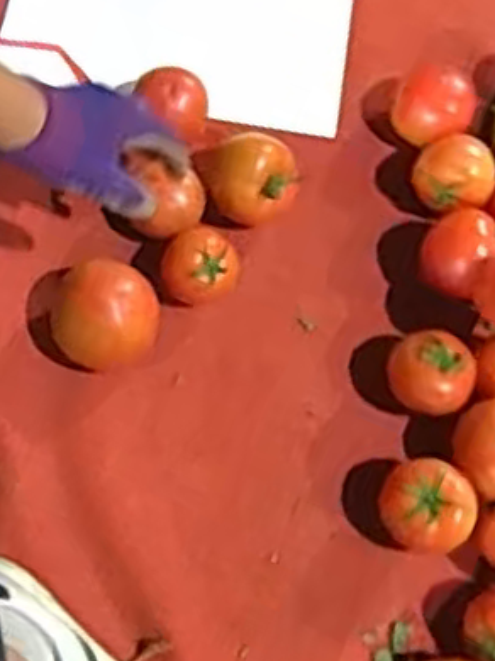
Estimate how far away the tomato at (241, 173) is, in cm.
83.1
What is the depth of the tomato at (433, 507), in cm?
74.2
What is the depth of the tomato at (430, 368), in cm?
77.7
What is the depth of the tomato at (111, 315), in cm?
79.2
